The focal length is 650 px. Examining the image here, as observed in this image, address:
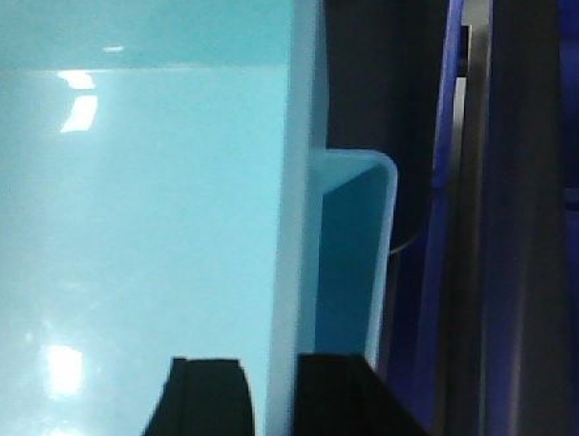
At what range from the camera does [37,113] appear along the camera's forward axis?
0.727ft

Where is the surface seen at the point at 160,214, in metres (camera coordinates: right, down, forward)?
(-0.043, -0.001, 0.211)

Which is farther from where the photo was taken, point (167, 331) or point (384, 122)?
point (384, 122)

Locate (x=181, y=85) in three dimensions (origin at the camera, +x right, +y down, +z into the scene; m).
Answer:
(-0.038, -0.046, 0.224)

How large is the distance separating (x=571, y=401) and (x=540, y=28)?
21.8 centimetres

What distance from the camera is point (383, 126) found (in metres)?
0.42

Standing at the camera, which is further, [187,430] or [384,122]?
[384,122]

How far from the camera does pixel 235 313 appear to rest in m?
0.21

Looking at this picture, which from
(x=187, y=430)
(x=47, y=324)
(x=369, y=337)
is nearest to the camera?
(x=187, y=430)

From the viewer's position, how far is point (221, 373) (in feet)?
0.33

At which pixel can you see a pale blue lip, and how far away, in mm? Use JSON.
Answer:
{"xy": [305, 221], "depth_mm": 112}

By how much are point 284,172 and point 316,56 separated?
23 mm

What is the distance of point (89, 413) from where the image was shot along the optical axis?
199mm

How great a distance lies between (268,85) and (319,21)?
0.10 meters

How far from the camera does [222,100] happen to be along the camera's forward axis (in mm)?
222

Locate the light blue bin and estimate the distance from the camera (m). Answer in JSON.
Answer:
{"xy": [41, 195], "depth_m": 0.211}

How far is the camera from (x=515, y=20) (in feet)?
1.30

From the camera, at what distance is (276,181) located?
8.45 inches

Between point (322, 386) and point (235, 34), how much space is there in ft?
0.48
